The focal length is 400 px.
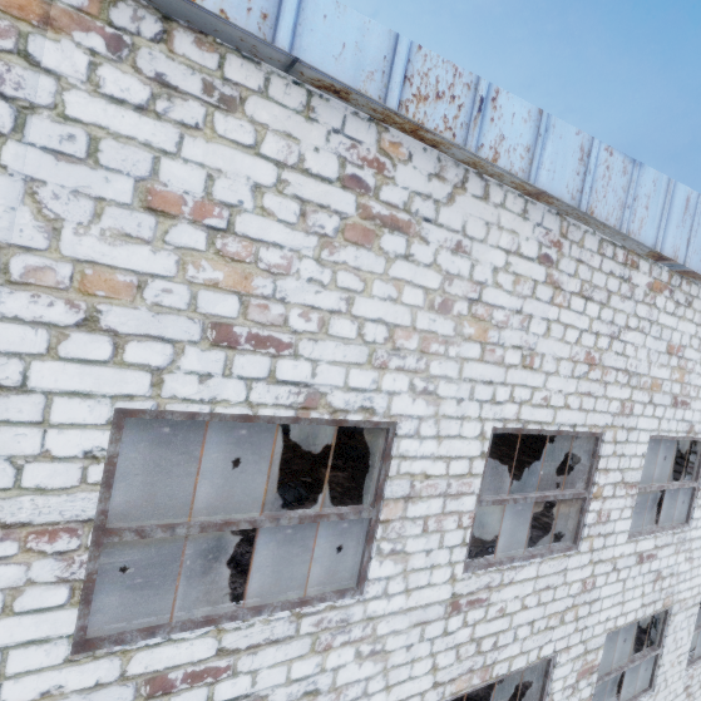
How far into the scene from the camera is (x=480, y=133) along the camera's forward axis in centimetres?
426

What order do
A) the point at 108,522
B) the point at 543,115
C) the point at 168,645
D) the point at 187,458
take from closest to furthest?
the point at 168,645 < the point at 543,115 < the point at 108,522 < the point at 187,458

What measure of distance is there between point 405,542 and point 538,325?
3.44m

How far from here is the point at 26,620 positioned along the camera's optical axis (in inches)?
128

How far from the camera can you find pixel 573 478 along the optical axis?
15441 mm

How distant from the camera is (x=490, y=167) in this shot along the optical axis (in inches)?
179

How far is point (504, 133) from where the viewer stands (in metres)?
4.42

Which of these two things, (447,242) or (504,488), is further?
(504,488)

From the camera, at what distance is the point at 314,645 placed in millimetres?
4645

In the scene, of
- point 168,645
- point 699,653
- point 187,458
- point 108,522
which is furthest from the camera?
point 699,653

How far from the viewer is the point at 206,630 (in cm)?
400

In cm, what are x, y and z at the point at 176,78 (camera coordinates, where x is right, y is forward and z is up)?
(-138, 308, 216)

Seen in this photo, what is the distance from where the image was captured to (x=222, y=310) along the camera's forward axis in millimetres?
3553

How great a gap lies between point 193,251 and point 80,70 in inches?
56.4

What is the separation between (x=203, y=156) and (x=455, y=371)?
3.63 meters

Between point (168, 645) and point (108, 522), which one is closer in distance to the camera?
point (168, 645)

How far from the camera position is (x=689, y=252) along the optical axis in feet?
22.6

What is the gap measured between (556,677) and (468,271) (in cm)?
755

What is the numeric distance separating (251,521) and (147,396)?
1636 mm

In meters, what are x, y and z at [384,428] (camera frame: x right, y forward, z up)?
(0.40, 4.83, -0.91)

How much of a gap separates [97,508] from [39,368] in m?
1.25

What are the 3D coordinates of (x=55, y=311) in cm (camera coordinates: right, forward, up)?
(-219, 298, 30)

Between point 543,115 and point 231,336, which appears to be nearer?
point 231,336
